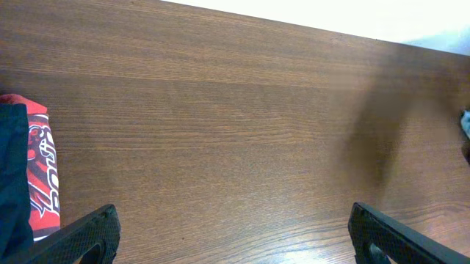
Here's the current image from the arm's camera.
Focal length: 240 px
the dark garment located at [15, 228] approach depth from the jaw tips = 6.4 centimeters
the cloth located at [41, 171] approach depth from the jaw tips = 12.3 centimeters
jaw alignment to the dark garment located at [15, 228] = left: 17.4 centimeters and down: 7.9 centimeters
